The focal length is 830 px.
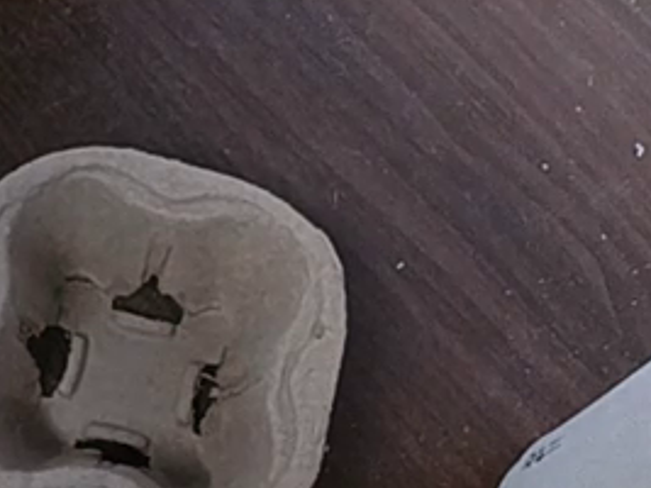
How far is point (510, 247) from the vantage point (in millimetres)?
303

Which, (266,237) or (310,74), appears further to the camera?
(310,74)

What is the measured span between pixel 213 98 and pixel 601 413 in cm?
17.4

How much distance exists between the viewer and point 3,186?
0.213 metres

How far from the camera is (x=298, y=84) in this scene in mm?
310

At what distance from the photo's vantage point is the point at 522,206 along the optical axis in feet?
1.029

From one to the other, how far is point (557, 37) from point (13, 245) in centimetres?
26.1

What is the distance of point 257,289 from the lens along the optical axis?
24.3cm

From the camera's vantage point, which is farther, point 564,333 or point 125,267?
point 564,333

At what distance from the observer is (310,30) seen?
0.324 meters

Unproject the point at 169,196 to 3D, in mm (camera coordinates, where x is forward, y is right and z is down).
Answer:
(223, -42, -13)

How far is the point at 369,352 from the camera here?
270 millimetres

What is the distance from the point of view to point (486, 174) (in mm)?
316

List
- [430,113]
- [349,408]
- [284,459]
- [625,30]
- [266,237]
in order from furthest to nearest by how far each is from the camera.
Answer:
[625,30] → [430,113] → [349,408] → [266,237] → [284,459]

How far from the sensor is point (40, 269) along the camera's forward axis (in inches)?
8.90

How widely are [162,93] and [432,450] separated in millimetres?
155

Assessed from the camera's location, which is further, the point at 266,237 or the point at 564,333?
the point at 564,333

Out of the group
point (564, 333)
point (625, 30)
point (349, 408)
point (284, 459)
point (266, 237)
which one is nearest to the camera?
point (284, 459)

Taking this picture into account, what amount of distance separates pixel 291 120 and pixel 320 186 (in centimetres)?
2.9

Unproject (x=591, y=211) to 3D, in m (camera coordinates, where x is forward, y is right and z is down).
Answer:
(0.323, 0.107, -0.015)

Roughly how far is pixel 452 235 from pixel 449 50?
0.088 meters

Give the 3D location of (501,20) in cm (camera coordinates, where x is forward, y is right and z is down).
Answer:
(35.7, 8.0, -9.9)

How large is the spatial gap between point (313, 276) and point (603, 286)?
0.456ft
